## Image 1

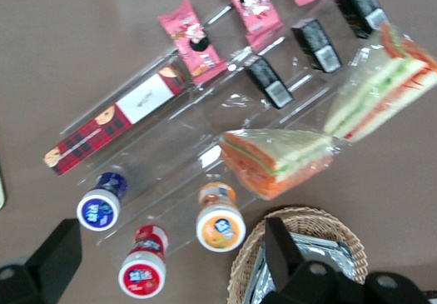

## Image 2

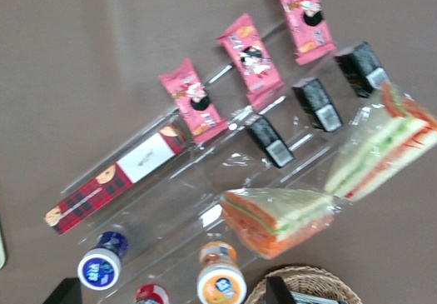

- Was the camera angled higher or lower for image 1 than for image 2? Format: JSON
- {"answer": "lower"}
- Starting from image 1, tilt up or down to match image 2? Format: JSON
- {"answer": "up"}
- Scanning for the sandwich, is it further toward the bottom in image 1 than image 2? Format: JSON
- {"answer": "no"}
